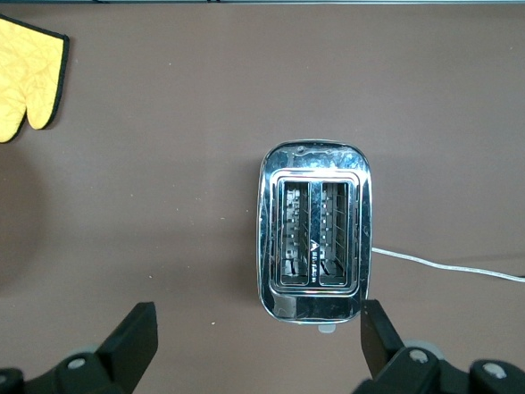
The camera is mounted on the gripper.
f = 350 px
Prompt: I need to center on the chrome-topped toaster. Shift left or right?
Response: right

Prompt: How far must I push the gripper forward so the fingertips line up with the chrome-topped toaster?
Response: 0.296 m

